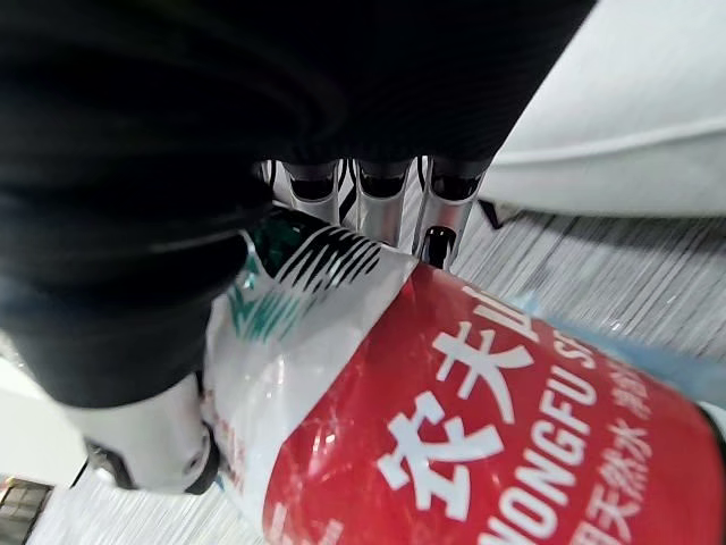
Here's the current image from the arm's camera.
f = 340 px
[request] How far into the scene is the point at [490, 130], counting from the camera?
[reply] 6.8 centimetres.
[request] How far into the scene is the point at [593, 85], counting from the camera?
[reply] 26.2 centimetres.
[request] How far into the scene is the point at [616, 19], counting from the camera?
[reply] 24.6 centimetres.
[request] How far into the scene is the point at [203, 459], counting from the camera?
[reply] 7.9 centimetres.
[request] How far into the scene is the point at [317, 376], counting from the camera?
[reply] 7.4 centimetres.
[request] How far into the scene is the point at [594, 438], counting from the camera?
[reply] 6.2 centimetres.
